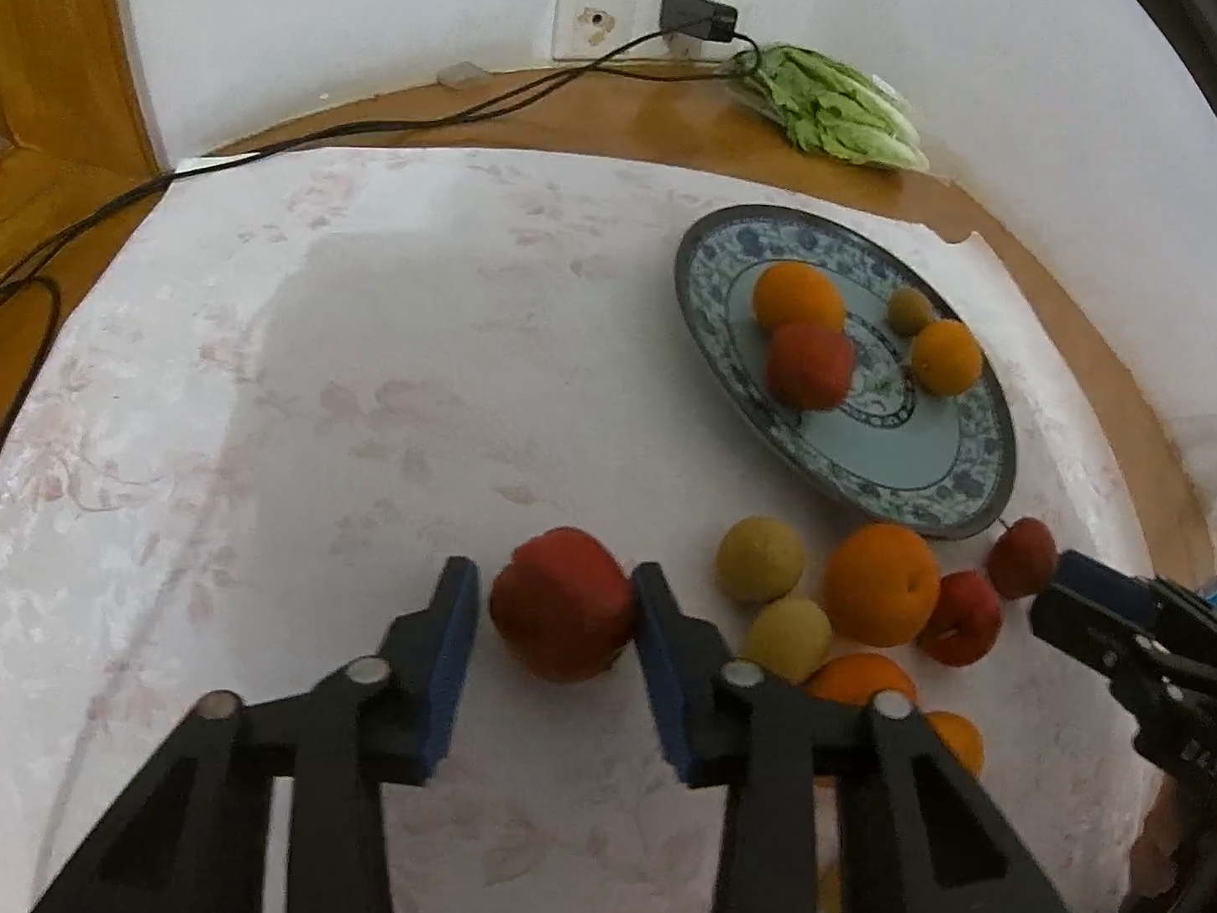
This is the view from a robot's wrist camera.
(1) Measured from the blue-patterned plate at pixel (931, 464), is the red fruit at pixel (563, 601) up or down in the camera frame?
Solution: down
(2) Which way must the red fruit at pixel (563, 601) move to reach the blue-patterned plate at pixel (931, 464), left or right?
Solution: right
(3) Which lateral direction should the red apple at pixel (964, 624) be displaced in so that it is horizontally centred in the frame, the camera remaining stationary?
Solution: left
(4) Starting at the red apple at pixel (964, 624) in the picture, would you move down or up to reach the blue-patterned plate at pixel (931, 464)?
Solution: up
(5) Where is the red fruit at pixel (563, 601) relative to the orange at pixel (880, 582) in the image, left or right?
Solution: left
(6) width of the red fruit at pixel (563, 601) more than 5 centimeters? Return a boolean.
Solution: False
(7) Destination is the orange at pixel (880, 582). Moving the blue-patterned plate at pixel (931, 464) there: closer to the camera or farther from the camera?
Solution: closer
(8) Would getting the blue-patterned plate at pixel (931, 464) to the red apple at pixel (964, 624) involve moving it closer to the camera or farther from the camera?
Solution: closer
